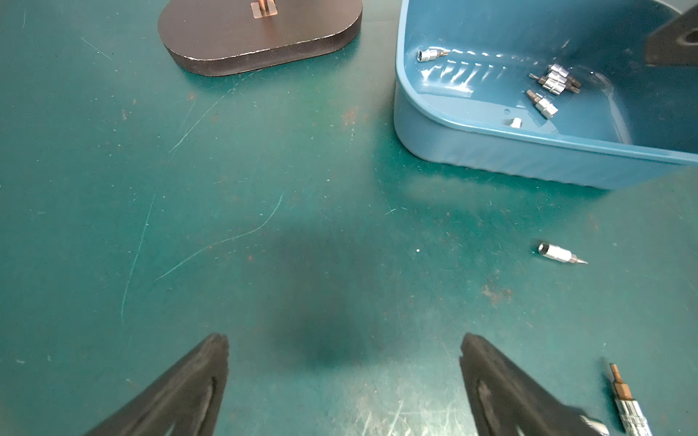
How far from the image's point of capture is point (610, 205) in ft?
0.681

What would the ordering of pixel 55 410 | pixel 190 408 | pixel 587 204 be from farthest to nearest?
pixel 587 204
pixel 55 410
pixel 190 408

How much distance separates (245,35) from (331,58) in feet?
0.286

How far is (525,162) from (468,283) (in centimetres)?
9.6

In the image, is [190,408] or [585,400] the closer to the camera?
[190,408]

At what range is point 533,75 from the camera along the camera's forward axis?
9.81 inches

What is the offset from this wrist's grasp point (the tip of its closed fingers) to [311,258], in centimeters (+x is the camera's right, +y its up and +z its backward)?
(-2.7, 1.8, -9.2)

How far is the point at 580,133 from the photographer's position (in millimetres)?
227

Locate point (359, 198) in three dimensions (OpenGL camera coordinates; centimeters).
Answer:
(1.1, 1.0, -20.5)

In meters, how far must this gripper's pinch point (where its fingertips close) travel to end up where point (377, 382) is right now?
0.087

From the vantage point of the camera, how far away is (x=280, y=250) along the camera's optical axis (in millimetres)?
188

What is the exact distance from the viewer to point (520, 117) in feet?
0.764

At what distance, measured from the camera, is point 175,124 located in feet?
0.744

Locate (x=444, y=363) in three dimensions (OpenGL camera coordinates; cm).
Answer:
(6.6, -9.6, -16.4)

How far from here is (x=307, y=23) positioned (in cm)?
25.2

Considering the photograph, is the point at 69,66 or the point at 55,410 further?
the point at 69,66

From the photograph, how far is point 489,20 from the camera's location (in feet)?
0.761

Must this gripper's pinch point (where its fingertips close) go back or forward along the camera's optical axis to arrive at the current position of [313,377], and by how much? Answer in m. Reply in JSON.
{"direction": "forward", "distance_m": 0.065}

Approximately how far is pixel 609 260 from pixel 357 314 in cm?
20.2

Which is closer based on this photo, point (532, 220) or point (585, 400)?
point (585, 400)

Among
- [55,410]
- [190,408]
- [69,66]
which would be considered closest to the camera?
[190,408]

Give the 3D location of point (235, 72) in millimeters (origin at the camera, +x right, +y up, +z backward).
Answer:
(-112, 133, -248)

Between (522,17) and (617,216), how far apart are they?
18.5 cm

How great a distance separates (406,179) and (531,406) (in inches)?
6.57

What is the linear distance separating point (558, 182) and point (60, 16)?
545mm

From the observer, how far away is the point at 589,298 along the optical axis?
0.181 metres

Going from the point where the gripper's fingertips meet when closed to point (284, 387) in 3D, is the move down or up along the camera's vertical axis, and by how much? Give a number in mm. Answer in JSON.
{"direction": "down", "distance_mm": 56}
